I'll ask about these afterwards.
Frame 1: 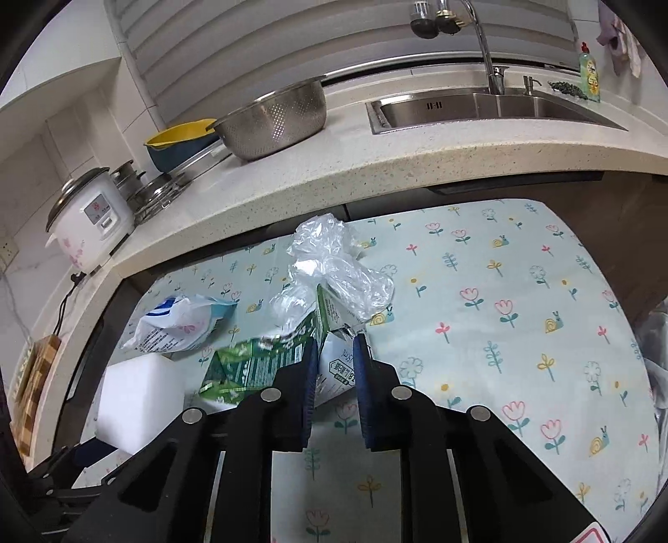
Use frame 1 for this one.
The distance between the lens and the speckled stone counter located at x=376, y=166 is 259 mm.
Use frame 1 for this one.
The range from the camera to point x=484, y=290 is 182 mm.
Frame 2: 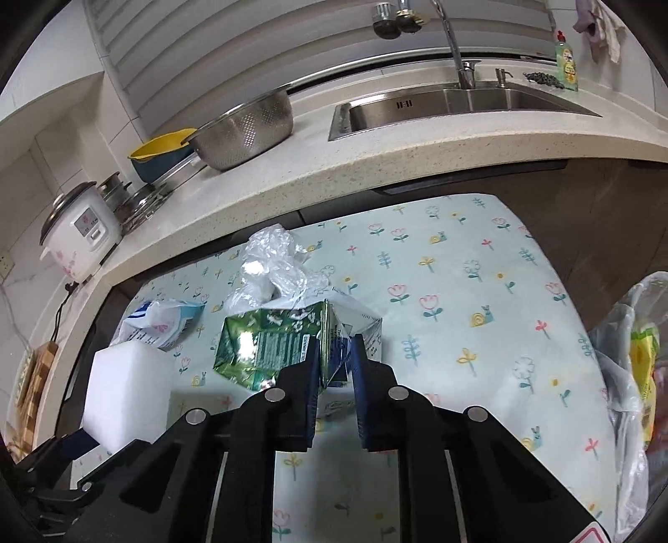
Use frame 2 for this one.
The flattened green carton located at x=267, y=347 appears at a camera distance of 143 mm.
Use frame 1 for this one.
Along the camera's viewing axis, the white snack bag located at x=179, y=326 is 208 mm out.
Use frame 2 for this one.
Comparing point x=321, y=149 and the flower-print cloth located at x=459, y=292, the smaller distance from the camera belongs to the flower-print cloth located at x=459, y=292.
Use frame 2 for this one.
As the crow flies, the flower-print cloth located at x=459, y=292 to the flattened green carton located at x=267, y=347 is 148 mm.
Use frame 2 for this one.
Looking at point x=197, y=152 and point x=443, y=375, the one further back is point x=197, y=152.
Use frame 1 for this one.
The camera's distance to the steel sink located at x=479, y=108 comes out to 537 mm.
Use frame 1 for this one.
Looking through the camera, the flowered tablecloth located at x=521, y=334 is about 145 mm away.
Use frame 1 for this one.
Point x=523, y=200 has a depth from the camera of 240 mm.
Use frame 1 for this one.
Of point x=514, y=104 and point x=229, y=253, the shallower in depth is point x=229, y=253.
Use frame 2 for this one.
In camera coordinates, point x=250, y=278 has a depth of 228 mm.
